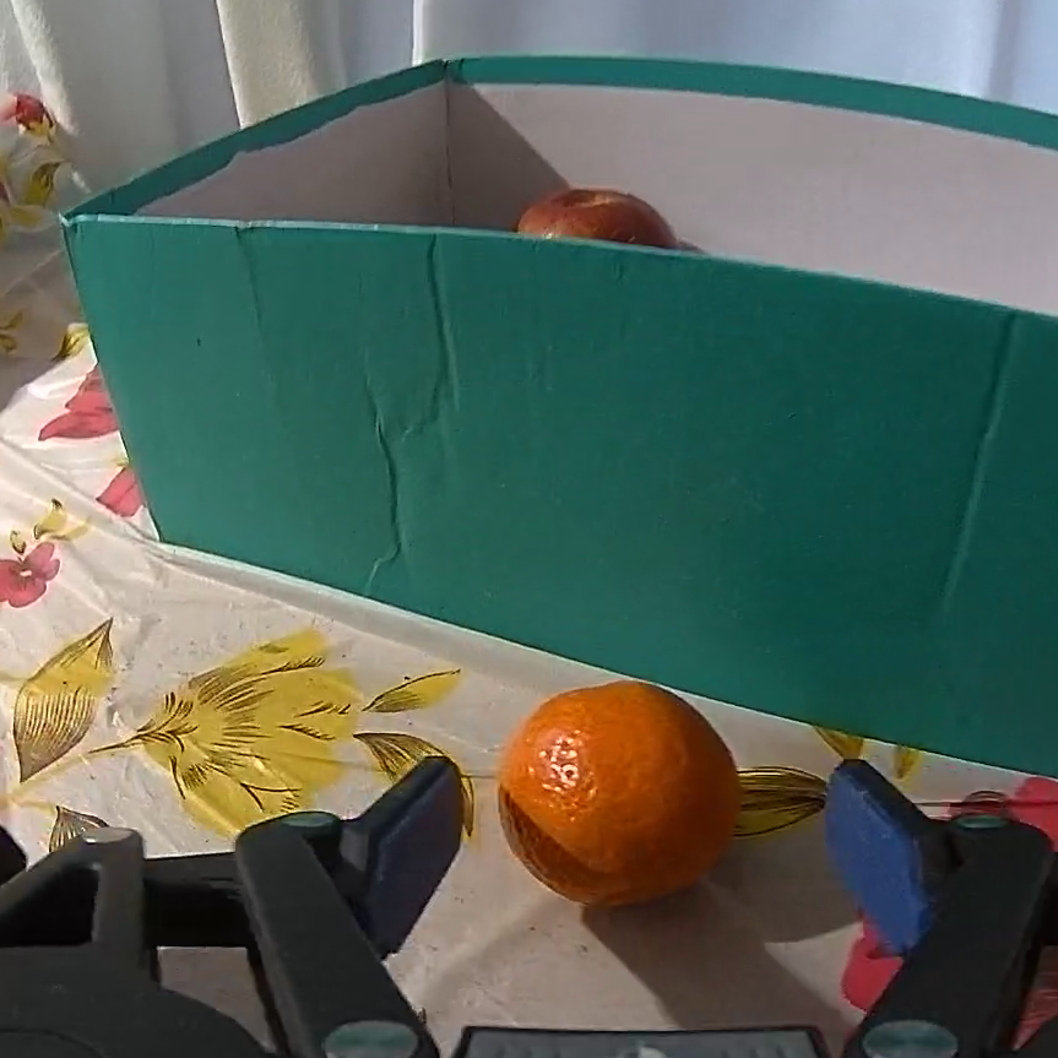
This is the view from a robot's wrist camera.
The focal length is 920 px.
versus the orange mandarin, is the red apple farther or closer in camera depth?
farther
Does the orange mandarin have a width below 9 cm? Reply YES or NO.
YES
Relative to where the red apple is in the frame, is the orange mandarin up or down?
down
